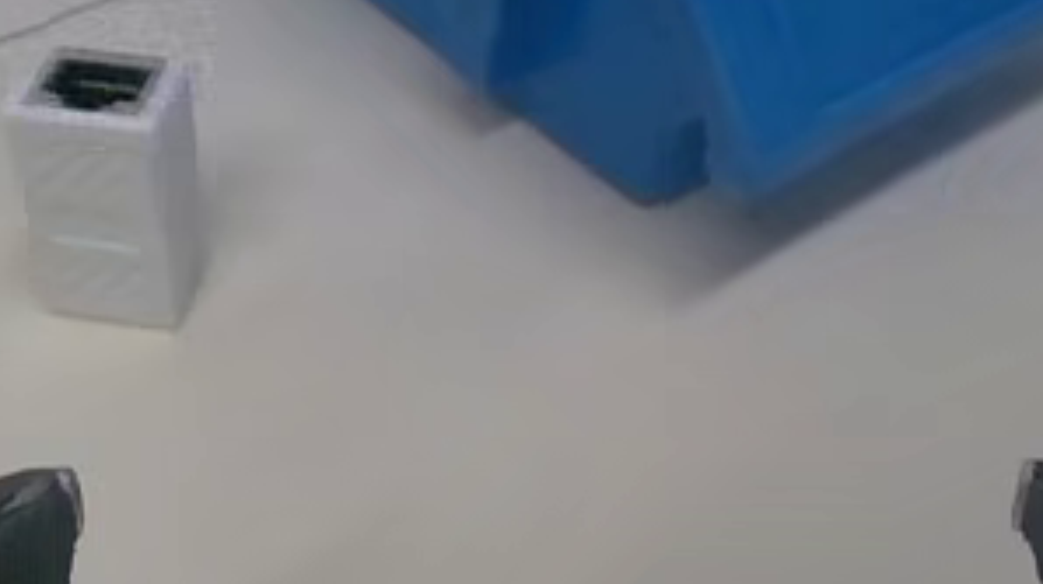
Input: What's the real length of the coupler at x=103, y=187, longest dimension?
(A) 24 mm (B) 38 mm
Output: B
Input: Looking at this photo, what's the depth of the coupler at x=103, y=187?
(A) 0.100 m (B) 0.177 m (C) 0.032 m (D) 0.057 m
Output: B
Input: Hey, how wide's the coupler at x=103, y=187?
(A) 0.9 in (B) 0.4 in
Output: A
